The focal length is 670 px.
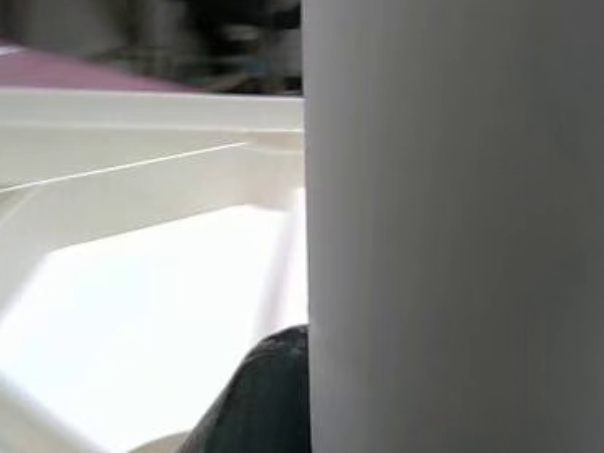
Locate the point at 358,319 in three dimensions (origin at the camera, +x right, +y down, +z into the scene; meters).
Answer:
(0.005, 0.008, 0.054)

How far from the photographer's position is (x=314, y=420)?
6.2 cm

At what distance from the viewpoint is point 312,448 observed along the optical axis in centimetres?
6.3

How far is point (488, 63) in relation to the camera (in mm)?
49

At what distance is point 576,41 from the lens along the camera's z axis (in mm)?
46

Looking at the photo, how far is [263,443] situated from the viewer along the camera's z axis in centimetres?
6.2

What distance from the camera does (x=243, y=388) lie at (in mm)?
69

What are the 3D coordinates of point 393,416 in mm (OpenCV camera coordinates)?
(8, 16, 54)

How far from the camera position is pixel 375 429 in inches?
2.17

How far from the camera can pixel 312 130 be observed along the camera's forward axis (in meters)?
0.058

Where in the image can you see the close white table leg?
(553, 268)
